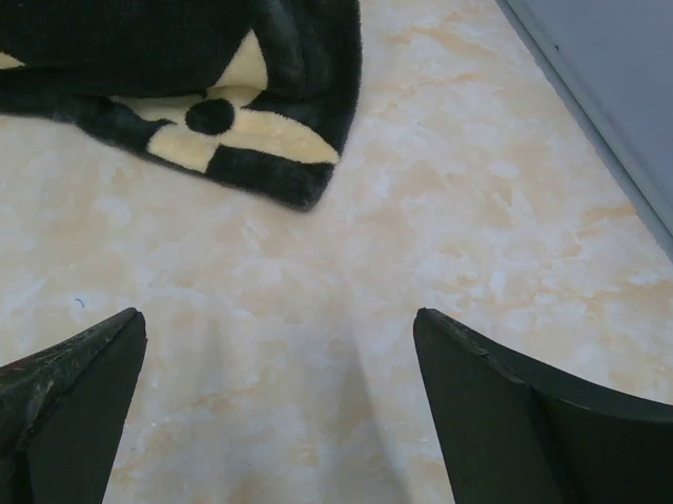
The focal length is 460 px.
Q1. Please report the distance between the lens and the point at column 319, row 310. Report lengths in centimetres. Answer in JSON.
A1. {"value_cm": 22.5}

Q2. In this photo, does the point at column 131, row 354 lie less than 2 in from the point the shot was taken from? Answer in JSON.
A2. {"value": false}

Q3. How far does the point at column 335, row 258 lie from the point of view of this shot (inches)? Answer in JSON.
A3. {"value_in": 9.5}

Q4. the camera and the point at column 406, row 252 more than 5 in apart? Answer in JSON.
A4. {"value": true}

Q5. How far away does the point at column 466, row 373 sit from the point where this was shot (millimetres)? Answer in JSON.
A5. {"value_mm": 112}

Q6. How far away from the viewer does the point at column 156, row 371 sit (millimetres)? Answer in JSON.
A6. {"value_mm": 200}

